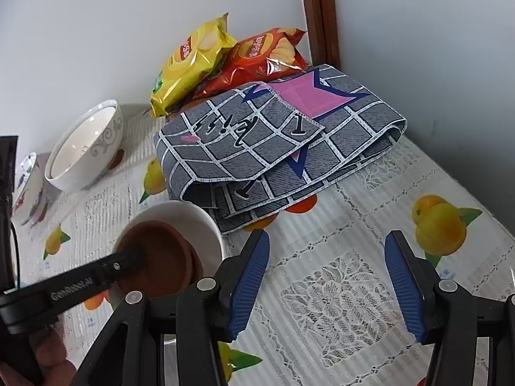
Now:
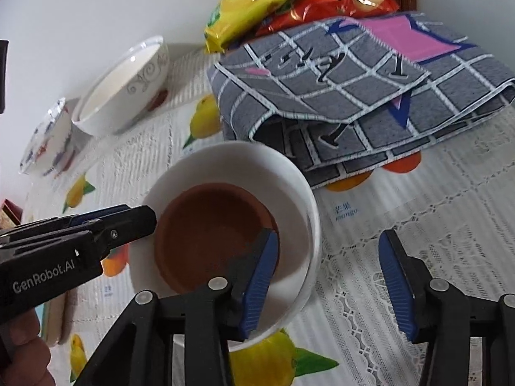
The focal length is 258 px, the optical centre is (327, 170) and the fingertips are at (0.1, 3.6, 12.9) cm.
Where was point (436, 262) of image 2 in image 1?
[328, 279]
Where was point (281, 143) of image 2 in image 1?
[209, 198]
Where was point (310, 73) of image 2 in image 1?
[230, 137]
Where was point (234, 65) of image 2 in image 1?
[173, 133]
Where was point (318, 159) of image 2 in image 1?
[233, 209]
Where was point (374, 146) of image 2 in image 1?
[276, 195]
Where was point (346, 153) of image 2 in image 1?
[254, 202]
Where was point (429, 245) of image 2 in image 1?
[322, 266]
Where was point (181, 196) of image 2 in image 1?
[140, 241]
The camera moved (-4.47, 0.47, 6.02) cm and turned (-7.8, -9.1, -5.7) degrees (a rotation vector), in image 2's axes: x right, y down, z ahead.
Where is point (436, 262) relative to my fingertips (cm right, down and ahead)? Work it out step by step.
In image 1: (328, 279)
Lens distortion: too large to triangulate
Estimated depth: about 15.0 cm
Right of the camera: about 7.1 cm
Down from the camera: about 6.0 cm
From the fingertips = (right, down, depth) - fingertips = (7.1, 6.0, 15.0) - (0.1, 3.6, 12.9) = (7.0, 2.4, 2.1) cm
Between the fingers? no
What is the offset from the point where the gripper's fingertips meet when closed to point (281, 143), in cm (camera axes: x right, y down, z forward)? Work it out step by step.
In image 1: (209, 198)
Lens distortion: too large to triangulate
Estimated depth: about 19.2 cm
Right of the camera = (x - centre x) * depth / focal length = (281 - 327) * 19.2 / 258 = -3.4 cm
Down from the camera = (y - centre y) * depth / focal length = (143 - 170) * 19.2 / 258 = -2.0 cm
From the fingertips = (right, down, depth) - fingertips = (-3.4, -2.0, 19.2) - (0.1, 3.6, 12.9) = (-3.5, -5.6, 6.3) cm
Between the fingers? no
